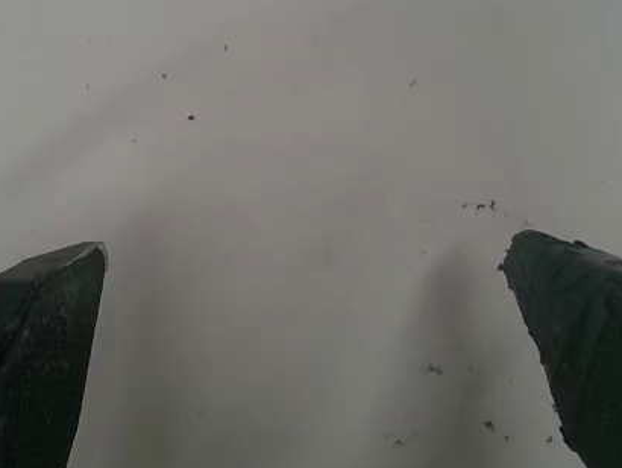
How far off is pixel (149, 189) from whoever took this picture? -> 4.8 inches
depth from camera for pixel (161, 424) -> 4.2 inches
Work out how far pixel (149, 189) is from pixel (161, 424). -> 1.8 inches
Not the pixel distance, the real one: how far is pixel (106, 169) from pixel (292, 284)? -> 1.8 inches
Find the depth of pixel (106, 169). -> 4.8 inches
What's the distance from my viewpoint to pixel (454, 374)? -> 4.7 inches
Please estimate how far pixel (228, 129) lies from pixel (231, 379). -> 2.1 inches
